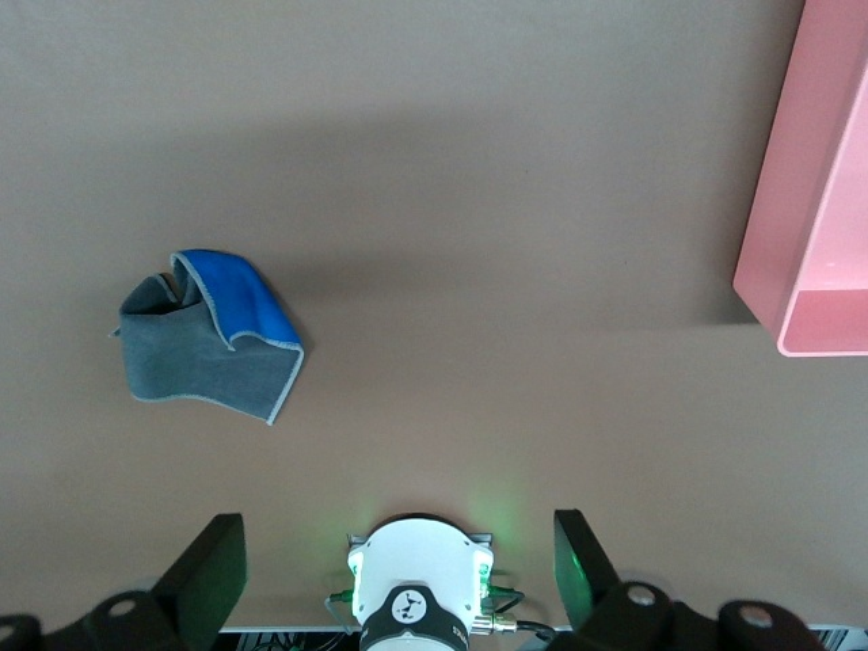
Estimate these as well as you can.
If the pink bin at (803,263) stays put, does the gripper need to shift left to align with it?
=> No.
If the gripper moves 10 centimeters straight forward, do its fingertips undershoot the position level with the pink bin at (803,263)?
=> Yes.
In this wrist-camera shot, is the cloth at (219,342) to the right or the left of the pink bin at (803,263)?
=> left
